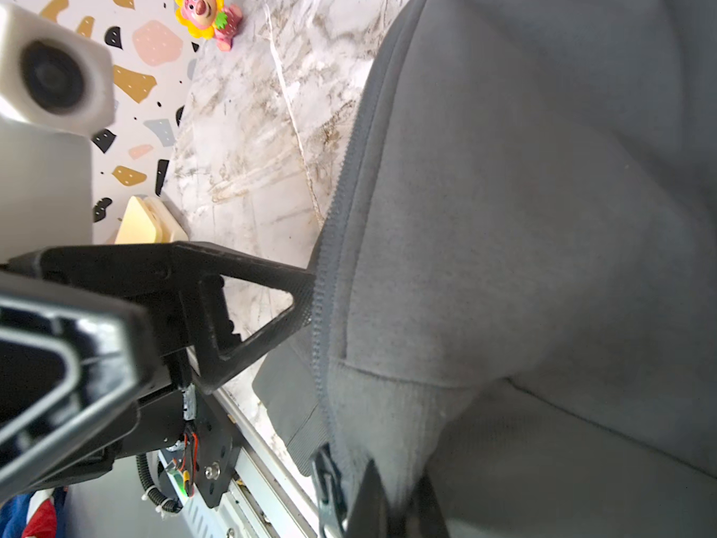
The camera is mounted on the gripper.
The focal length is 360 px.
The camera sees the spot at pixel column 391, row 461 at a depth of 3.1 inches.
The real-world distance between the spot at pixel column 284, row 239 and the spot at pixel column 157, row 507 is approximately 12.0 inches.
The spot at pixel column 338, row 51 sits 12.2 inches from the camera.
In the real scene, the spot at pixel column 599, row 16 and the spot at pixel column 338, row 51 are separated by 8.9 inches, point to point.
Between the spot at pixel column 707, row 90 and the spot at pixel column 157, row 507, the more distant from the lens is the spot at pixel column 157, row 507.
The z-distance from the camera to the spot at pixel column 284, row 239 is 12.9 inches.
